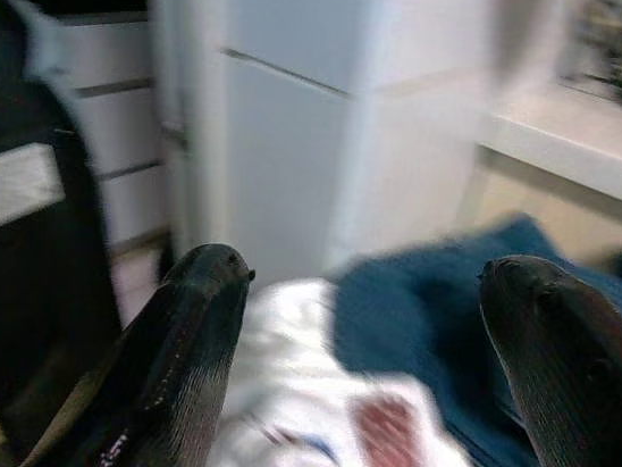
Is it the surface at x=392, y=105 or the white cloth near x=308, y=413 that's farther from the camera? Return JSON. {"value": "surface at x=392, y=105"}
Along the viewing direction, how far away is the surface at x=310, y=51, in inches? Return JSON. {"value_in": 9.9}
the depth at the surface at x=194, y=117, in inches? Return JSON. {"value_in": 13.3}
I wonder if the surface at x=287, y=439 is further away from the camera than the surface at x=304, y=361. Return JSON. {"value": false}
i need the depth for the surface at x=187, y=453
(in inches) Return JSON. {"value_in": 2.7}
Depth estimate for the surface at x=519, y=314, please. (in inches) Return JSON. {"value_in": 3.3}
